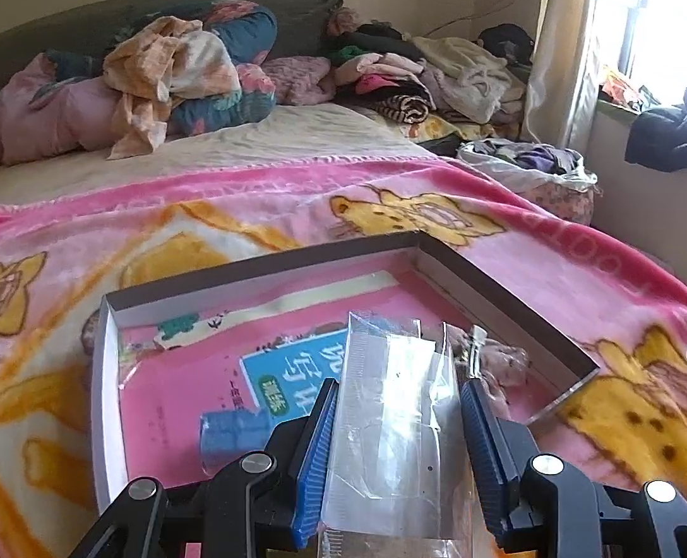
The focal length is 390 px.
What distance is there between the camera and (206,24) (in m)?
1.054

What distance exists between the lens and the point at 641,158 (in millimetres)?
1235

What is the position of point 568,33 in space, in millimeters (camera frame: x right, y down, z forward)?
(957, -1136, 1278)

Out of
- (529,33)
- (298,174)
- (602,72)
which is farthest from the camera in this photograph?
(529,33)

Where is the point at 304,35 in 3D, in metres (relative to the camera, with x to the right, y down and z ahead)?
(-0.235, -1.199, 1.653)

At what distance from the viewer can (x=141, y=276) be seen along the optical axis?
1.192ft

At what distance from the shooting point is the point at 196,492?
0.073 metres

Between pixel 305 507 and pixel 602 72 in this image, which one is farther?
pixel 602 72

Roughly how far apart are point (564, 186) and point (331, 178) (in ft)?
3.139

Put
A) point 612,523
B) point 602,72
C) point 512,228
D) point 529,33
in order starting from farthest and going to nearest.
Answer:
point 529,33 → point 602,72 → point 512,228 → point 612,523

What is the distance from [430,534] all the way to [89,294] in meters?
0.377

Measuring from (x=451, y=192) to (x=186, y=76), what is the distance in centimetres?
81.4

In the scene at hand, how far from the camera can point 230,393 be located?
0.244 m

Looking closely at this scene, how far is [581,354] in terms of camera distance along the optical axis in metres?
0.231

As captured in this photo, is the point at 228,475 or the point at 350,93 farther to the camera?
the point at 350,93

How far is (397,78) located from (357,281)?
1.376 m

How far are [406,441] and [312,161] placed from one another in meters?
0.658

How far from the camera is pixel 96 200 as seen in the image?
0.512 m

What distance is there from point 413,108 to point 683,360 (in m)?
1.427

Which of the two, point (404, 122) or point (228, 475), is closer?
point (228, 475)

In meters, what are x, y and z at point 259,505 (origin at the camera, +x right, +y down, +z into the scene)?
(-0.019, 0.046, 0.069)

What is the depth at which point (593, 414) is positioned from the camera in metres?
0.228

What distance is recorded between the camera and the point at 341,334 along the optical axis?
29.6cm
